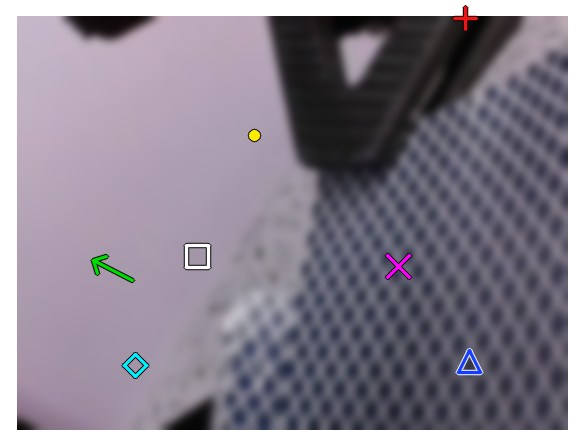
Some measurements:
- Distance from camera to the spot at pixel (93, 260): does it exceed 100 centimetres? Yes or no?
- no
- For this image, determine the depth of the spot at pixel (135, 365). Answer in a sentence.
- The camera sees the spot at pixel (135, 365) at a depth of 62 centimetres.
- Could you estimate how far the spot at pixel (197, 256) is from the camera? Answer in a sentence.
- In this image, the depth of the spot at pixel (197, 256) is roughly 65 centimetres.
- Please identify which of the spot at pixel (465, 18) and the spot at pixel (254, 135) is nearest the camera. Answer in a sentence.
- Of the spot at pixel (465, 18) and the spot at pixel (254, 135), the shallower in depth is the spot at pixel (465, 18).
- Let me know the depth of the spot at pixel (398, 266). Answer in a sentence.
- The z-distance from the camera to the spot at pixel (398, 266) is 7 centimetres.
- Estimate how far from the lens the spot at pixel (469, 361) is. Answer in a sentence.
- The z-distance from the camera to the spot at pixel (469, 361) is 6 centimetres.
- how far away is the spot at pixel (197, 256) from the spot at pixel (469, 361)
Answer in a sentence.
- As the crow flies, the spot at pixel (469, 361) to the spot at pixel (197, 256) is 60 centimetres.
